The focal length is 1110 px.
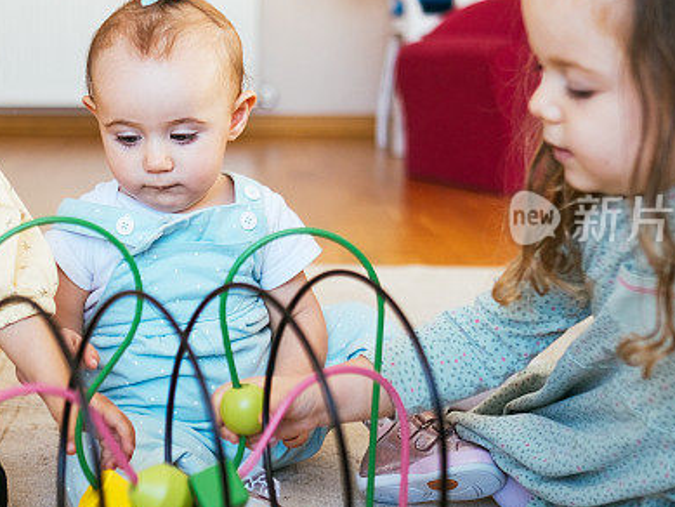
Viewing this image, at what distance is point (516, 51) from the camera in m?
2.96

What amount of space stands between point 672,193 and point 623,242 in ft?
0.32

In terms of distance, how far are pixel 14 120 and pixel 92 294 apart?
3565mm

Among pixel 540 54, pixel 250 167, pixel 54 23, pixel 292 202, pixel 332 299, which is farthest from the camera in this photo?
pixel 54 23

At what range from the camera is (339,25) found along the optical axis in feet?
14.9

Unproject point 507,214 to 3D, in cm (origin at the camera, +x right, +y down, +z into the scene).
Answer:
(16, -4, 108)

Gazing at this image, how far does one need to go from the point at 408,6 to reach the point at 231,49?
8.99 ft

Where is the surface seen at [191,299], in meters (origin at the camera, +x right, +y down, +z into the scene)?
(-0.15, 0.05, 1.15)

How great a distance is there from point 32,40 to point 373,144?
143 centimetres

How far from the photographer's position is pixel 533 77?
3.55 feet

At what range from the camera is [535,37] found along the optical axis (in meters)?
0.83

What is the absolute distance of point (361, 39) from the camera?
4.57 metres

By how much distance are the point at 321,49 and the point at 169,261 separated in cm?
353

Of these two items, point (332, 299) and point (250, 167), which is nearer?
point (332, 299)

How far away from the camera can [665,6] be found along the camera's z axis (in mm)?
761

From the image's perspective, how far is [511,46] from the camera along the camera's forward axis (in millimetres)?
2999

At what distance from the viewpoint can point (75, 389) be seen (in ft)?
2.05

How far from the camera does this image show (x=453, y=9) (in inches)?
148

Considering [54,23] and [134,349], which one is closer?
[134,349]

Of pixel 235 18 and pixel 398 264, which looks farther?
pixel 235 18

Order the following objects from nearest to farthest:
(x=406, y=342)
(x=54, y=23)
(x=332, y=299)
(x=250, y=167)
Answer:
(x=406, y=342), (x=332, y=299), (x=250, y=167), (x=54, y=23)

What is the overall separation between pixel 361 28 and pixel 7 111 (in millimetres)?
1507

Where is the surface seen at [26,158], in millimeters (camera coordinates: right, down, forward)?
(-1031, -314, 3601)
